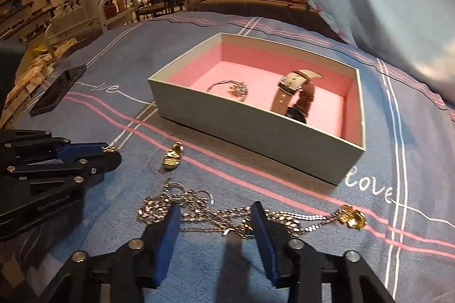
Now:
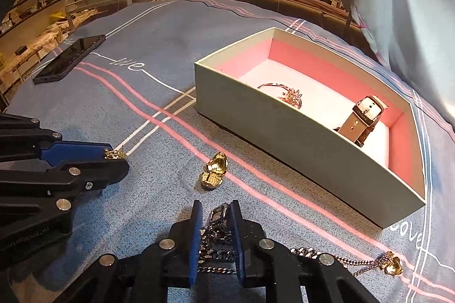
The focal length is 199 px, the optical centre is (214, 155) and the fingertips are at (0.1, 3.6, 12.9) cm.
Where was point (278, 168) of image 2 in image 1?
[226, 147]
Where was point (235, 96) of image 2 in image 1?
[184, 99]
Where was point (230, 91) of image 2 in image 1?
[180, 96]
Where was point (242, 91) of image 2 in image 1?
[189, 94]
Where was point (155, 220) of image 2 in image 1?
[131, 197]
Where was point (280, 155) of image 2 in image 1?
[224, 136]
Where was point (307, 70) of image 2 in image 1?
[259, 63]
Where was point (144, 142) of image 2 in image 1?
[122, 147]
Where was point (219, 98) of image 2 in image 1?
[170, 102]
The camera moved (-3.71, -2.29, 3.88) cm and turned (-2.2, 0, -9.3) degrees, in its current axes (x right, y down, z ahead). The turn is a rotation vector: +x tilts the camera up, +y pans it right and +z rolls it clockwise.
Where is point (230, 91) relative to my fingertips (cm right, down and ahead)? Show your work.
In image 1: (180, 96)
Lens distortion: too large to triangulate
Depth by eye ≈ 13.2 cm
Right of the camera ≈ 1.1 cm
Down from the camera ≈ -4.4 cm
From the fingertips = (right, down, depth) - fingertips = (1.1, -4.4, 13.2) - (0.1, 3.6, 12.9) = (1.0, -8.0, 0.3) cm
Between the fingers? no
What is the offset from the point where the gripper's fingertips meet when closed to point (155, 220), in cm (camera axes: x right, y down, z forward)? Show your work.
In image 1: (131, 197)
Lens distortion: small
Corrected for the turn = (131, 197) rotated by (2.2, 0, 9.3) degrees = (126, 175)
Parallax in y = 175 - 220 = -45 px
Pixels from centre = 175 - 155 = 20 px
Depth = (focal length · move down - pixels from centre · move ahead) / parallax = (199 · (-2.29) - 20 · 3.88) / (-45) = (-455.71 - 77.6) / (-45) = -533.31 / (-45) = 11.9 cm
Right of the camera ≈ -3.8 cm
Down from the camera ≈ 4.2 cm
From the fingertips = (right, down, depth) - fingertips = (-3.8, 4.2, 11.9) - (0.1, 3.6, 12.9) = (-3.9, 0.6, -1.0) cm
Between the fingers? maybe
